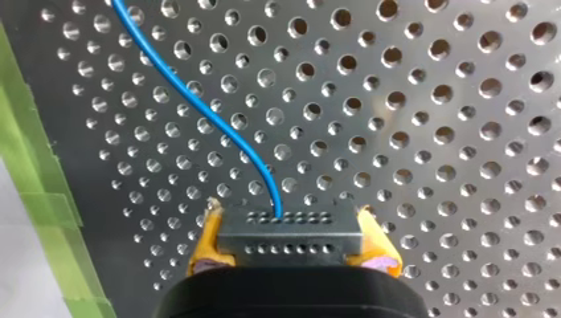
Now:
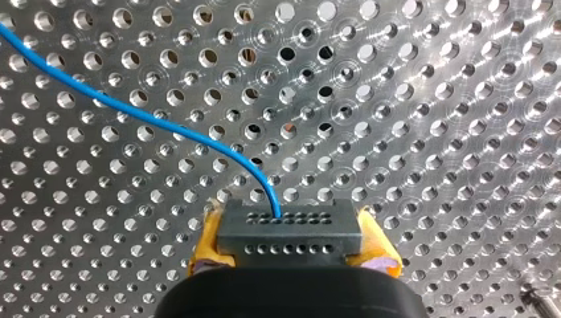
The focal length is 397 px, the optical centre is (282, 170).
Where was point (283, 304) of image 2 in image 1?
on the gripper
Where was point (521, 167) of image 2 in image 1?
out of view
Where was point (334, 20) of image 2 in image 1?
out of view
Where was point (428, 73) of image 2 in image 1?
out of view
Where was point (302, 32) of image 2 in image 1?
out of view
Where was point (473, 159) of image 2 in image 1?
out of view
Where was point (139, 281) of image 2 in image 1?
out of view
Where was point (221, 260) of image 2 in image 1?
moved
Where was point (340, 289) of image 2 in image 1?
on the gripper
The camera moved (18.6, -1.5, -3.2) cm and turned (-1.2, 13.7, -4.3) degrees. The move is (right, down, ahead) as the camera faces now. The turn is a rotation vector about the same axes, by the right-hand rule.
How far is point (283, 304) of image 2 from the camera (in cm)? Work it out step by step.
In image 1: it moves with the camera, so can't triangulate
Depth: about 7.7 cm
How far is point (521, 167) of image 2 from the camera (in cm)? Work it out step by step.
In image 1: out of view, so can't triangulate
Depth: about 22.3 cm
